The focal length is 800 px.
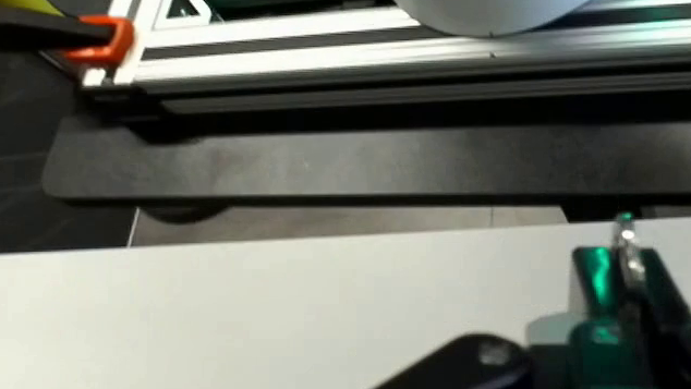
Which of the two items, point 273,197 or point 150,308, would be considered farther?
point 273,197

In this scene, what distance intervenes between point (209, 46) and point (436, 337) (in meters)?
0.229

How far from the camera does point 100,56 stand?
1.615 ft

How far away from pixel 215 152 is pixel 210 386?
159mm

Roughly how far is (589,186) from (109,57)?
0.942 feet

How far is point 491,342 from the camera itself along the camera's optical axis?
4.70 inches

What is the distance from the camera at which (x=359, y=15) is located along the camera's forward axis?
1.411 feet

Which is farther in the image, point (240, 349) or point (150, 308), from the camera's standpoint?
point (150, 308)

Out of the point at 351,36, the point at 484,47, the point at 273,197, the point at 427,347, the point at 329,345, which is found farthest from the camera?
the point at 273,197

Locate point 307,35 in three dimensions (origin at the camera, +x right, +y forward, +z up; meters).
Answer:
(-0.019, 0.440, 0.086)

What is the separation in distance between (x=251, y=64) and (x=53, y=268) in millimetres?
149

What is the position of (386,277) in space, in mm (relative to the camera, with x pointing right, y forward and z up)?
(18, 354, -37)

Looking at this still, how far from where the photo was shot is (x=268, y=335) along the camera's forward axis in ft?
1.209

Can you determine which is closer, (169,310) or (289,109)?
(169,310)

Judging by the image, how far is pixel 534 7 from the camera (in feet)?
1.199

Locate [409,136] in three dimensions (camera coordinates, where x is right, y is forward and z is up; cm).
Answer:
(3.5, 42.9, 3.1)

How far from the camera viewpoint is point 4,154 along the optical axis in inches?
78.68

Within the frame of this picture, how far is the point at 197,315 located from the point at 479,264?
14.0 cm

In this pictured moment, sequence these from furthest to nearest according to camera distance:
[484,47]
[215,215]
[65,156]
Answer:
1. [65,156]
2. [215,215]
3. [484,47]

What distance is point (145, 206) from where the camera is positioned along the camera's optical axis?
1.663 ft

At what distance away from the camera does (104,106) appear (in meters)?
0.515

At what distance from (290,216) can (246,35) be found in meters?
0.103

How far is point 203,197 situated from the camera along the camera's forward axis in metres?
0.476
